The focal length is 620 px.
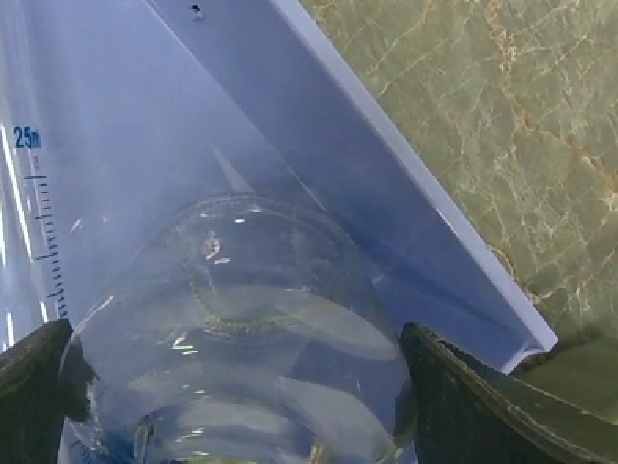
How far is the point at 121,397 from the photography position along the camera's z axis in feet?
0.388

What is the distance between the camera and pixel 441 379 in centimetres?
11.8

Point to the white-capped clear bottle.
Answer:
(247, 321)

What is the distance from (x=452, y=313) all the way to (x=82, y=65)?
0.124 m

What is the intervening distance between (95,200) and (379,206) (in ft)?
0.266

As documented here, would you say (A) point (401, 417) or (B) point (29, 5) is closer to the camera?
(A) point (401, 417)

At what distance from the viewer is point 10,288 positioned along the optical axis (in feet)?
0.553

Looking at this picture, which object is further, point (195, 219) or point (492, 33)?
point (492, 33)

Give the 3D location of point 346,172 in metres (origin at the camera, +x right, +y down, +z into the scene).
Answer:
(0.009, -0.015, 0.158)

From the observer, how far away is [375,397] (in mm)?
127

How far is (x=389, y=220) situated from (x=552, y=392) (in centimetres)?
9.7

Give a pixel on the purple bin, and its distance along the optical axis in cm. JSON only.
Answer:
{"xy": [266, 79], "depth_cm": 14.8}

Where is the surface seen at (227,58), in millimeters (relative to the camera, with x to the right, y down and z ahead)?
(-21, -44, 158)

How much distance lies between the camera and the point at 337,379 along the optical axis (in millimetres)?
123

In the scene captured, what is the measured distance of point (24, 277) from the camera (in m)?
0.169

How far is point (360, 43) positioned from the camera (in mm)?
200

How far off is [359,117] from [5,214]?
0.344 ft

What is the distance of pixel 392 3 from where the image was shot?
0.660 ft

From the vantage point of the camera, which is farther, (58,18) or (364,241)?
(364,241)
